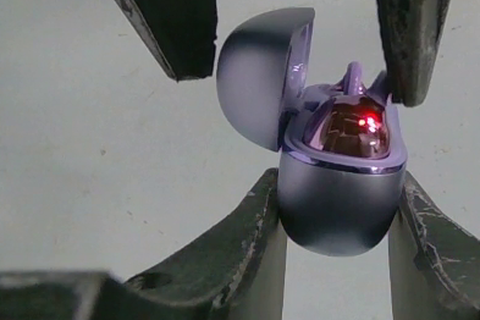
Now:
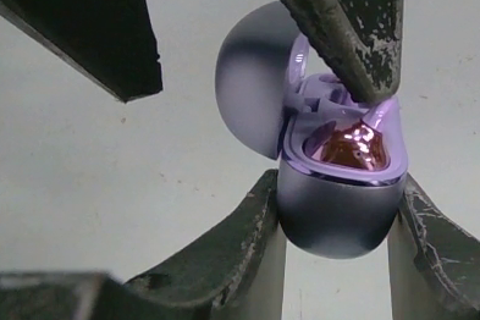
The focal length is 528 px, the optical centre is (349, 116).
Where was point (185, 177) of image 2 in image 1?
[152, 218]
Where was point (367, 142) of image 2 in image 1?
moved
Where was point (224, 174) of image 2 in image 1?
[191, 221]
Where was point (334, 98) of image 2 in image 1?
moved
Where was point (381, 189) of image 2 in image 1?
moved
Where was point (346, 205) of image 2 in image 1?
on the gripper
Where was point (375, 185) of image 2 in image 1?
moved
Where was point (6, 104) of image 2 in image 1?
out of view
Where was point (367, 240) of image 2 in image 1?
on the gripper
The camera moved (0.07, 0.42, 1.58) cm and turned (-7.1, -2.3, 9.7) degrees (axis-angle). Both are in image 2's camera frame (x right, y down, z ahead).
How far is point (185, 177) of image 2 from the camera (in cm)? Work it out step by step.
Same point in image 1: (152, 218)
Lens distortion: small
Corrected for the turn = (152, 218) rotated by (7.1, 2.3, -9.7) degrees = (193, 180)
Shift in x = 193 - 185 = 8 px, too small to triangulate
Depth: about 38.9 cm
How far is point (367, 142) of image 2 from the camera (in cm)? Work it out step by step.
Same point in image 1: it moved, so can't triangulate
Depth: about 10.8 cm
